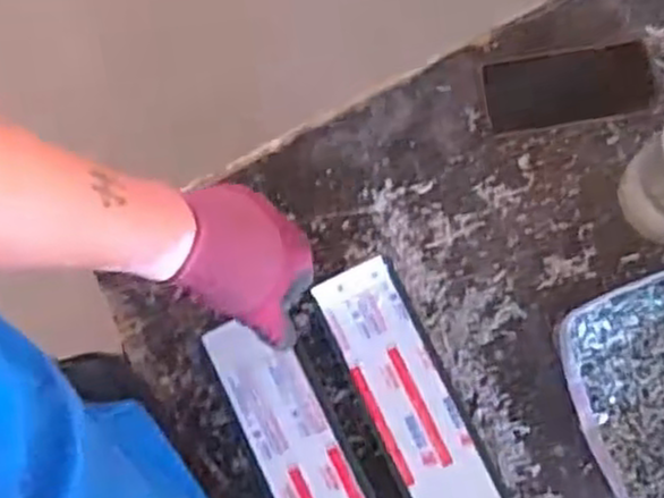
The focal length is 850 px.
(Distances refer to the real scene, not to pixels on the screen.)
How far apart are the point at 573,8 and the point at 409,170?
227mm

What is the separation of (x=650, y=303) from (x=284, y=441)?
1.107 feet

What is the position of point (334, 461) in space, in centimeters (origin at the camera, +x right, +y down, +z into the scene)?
(0.4, 17.7, 72.3)

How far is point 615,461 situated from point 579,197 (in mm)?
236

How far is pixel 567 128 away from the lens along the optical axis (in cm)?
77.8

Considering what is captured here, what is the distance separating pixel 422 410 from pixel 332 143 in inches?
10.23

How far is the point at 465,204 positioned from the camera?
2.548 feet

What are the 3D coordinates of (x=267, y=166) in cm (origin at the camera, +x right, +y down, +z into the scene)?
(-5.9, -7.8, 80.7)

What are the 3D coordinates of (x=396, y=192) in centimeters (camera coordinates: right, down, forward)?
(6.0, -5.3, 78.7)

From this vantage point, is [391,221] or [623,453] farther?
[391,221]

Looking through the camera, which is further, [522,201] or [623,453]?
[522,201]

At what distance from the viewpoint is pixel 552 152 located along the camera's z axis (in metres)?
0.775

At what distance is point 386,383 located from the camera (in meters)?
0.731

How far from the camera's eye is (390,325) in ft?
2.419

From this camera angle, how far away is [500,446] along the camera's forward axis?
0.728 metres

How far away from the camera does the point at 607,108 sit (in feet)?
2.548

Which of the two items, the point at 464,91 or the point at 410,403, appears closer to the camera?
the point at 410,403

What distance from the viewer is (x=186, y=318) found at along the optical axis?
2.610 ft

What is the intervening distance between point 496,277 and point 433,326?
74 mm

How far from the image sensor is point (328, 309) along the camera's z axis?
0.741 m

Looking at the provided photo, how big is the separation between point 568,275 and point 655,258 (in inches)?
3.17
